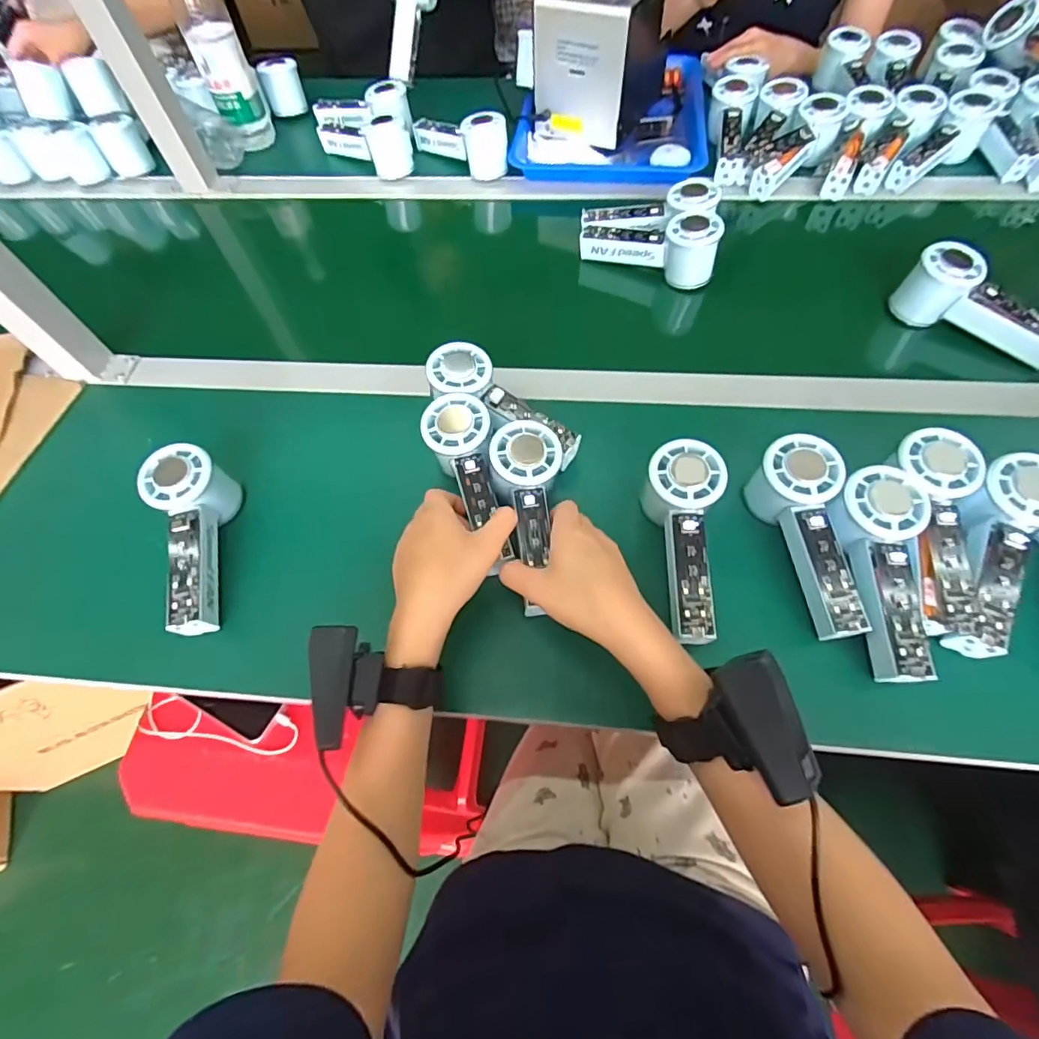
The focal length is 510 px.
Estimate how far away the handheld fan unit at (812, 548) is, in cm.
40.3
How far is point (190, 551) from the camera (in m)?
0.41
